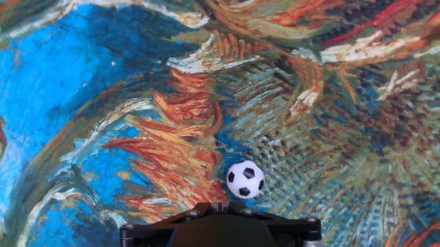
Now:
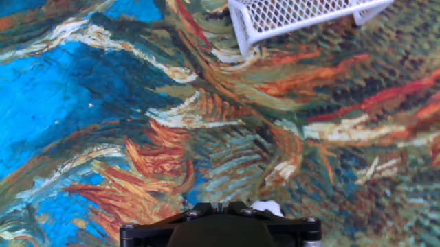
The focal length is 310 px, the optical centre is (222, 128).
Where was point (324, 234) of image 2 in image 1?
[353, 153]
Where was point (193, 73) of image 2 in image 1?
[205, 16]
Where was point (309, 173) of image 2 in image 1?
[332, 97]
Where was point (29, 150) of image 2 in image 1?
[64, 115]
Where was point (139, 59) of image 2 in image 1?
[150, 11]
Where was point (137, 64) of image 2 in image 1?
[149, 16]
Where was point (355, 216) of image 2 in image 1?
[380, 132]
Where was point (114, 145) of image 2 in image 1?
[143, 99]
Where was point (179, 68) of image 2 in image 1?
[190, 13]
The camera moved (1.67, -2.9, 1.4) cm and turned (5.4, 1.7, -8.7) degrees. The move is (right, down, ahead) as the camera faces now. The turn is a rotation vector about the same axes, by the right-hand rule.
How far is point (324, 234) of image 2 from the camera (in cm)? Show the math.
In image 1: (353, 153)
Lens distortion: small
Corrected for the turn = (353, 153) rotated by (-5.4, -1.7, 8.7) degrees = (337, 201)
Disparity in y = 201 − 234 = -33 px
Pixels from centre = 201 − 128 = 73 px
Depth = (focal length × move down − pixels from centre × move ahead) ÷ disparity = (310 × (-2.9) − 73 × 1.4) ÷ (-33) = (-899 − 102.2) ÷ (-33) = -1001.2 ÷ (-33) = 30.3 cm
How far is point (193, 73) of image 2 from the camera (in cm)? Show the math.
In image 1: (205, 16)
Lens distortion: small
Corrected for the turn = (205, 16) rotated by (-5.4, -1.7, 8.7) degrees = (211, 46)
Disparity in y = 46 − 73 = -27 px
Pixels from centre = 46 − 128 = -82 px
Depth = (focal length × move down − pixels from centre × move ahead) ÷ disparity = (310 × (-2.9) − (-82) × 1.4) ÷ (-27) = (-899 − (-114.8)) ÷ (-27) = -784.2 ÷ (-27) = 29.0 cm
